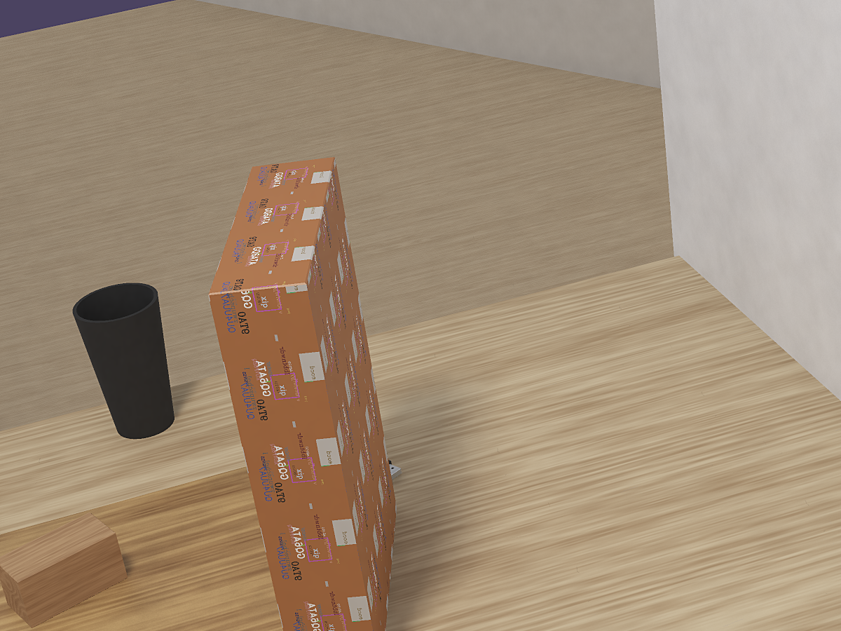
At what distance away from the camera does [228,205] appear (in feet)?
12.420

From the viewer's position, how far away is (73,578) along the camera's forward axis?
1.110 m

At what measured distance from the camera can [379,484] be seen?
3.579 ft

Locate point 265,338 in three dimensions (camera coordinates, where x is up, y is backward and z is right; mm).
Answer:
(-13, -902, -85)

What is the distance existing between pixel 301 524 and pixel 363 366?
0.493ft

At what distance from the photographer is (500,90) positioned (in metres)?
4.221

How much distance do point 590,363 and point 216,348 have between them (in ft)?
6.247

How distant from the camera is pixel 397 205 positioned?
3.642 metres

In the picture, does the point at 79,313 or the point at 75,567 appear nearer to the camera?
the point at 75,567

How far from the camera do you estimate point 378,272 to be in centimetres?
334.8

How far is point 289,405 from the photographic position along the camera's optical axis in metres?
0.921

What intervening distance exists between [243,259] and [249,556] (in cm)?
29.4

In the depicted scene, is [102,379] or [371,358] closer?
[102,379]

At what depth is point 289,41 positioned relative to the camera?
15.933 feet

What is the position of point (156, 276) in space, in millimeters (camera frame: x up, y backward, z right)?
(83, -3484, -560)

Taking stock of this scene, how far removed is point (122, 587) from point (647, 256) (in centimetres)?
222.9

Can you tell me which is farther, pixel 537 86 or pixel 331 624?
pixel 537 86
